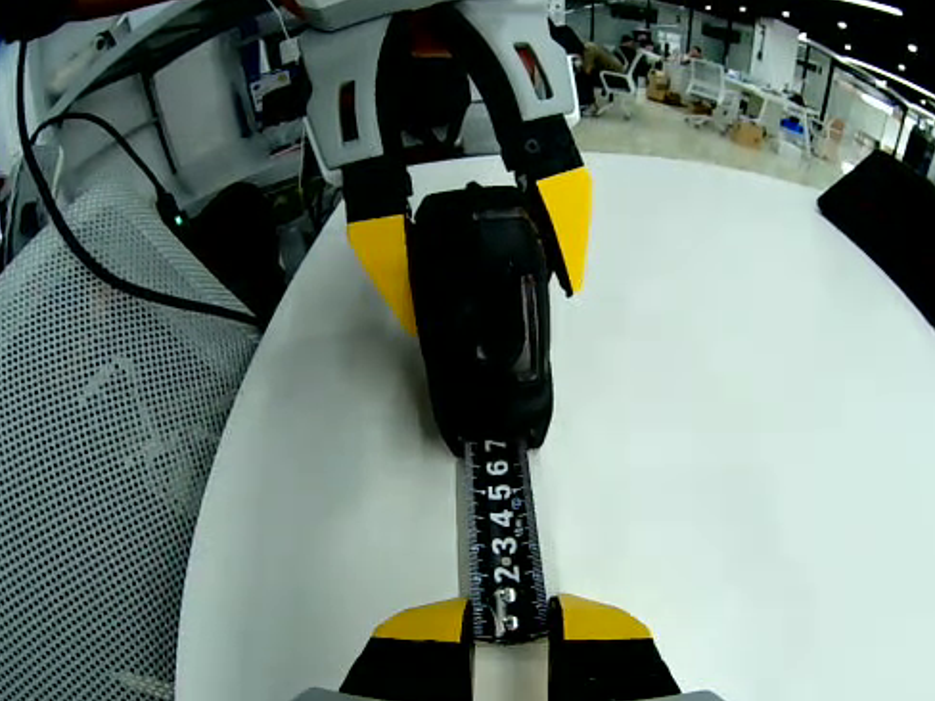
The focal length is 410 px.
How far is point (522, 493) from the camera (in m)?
0.14
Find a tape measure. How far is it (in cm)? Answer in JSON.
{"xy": [501, 523], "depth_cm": 13.0}
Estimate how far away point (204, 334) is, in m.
0.20
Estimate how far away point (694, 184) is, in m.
0.34
